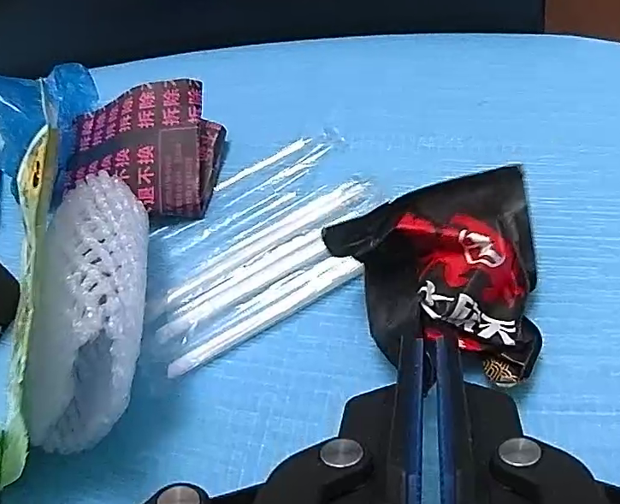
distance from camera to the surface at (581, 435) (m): 0.119
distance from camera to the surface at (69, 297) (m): 0.129
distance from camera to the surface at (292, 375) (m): 0.154
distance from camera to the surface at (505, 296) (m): 0.128
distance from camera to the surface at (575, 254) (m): 0.152
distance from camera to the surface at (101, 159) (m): 0.212
